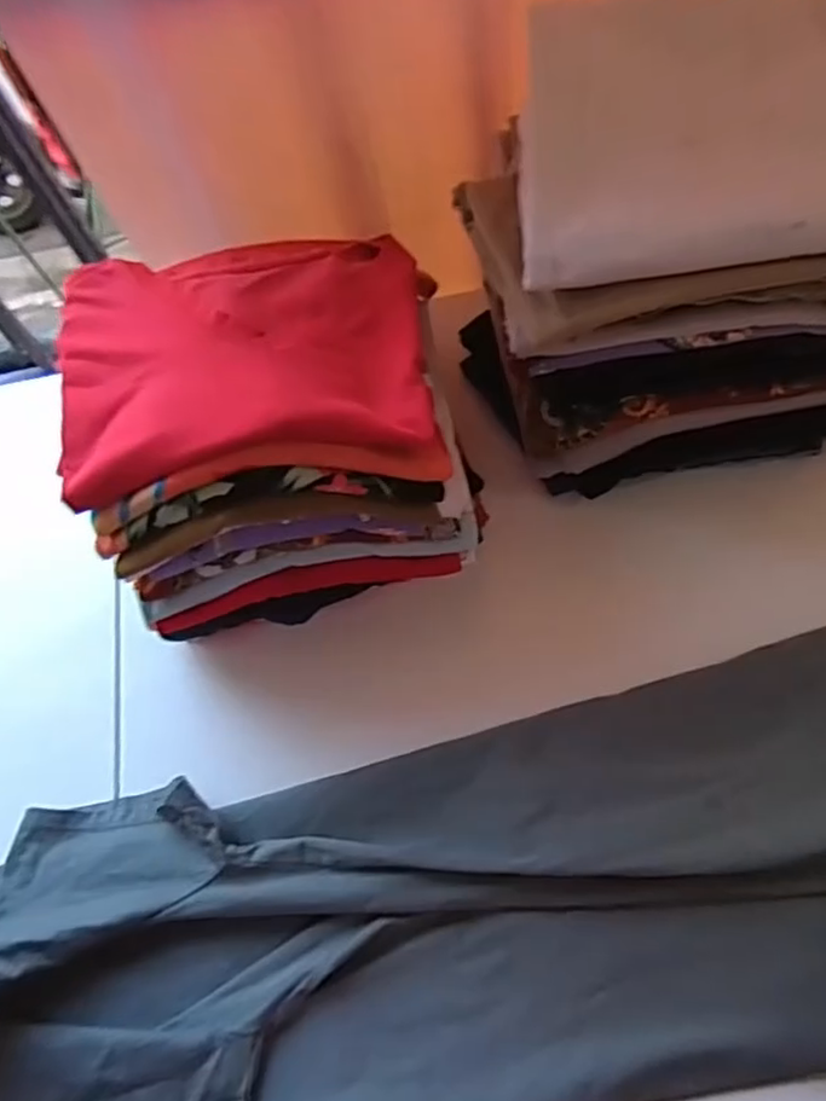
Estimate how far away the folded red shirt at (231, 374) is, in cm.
46.6
